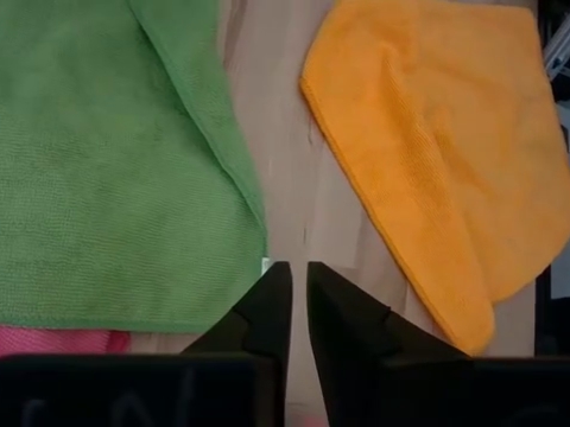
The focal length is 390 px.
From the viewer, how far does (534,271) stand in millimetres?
366

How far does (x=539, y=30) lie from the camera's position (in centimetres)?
43.8

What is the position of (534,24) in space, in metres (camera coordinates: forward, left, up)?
(0.412, -0.261, 0.199)

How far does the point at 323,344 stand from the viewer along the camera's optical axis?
0.288 feet

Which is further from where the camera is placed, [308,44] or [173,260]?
[308,44]

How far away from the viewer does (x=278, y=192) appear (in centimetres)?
29.0

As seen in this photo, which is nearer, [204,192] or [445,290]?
[204,192]

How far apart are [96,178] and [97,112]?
2.08 inches

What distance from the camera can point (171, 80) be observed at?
0.26 m

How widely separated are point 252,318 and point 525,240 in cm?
37.8

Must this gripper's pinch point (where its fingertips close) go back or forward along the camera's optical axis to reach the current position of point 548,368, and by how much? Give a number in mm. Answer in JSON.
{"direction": "back", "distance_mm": 74}

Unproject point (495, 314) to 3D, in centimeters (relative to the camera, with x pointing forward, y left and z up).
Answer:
(35.3, -19.0, -9.2)

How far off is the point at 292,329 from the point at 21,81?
243mm

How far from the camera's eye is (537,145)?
0.39 meters

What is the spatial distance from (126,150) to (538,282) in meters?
0.39

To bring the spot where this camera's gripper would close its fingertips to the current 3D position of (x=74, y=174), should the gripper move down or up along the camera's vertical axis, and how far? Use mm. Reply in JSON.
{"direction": "up", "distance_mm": 43}

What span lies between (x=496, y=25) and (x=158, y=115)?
0.35 m

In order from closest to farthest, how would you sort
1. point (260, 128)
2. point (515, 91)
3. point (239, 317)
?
point (239, 317) → point (260, 128) → point (515, 91)

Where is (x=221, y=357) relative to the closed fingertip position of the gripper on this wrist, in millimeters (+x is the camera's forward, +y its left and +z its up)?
(-72, 12, 6)

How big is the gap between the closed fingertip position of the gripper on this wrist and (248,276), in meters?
0.15

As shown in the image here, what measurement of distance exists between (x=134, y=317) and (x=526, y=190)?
36.9 centimetres

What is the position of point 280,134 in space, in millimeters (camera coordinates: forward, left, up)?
(298, 4, 61)

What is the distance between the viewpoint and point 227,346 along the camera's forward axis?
0.197ft

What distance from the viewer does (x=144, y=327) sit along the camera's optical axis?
219 mm

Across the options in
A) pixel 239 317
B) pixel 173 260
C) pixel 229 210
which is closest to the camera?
pixel 239 317

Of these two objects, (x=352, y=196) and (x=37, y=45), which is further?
(x=352, y=196)

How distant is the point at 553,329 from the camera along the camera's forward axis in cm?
37.1
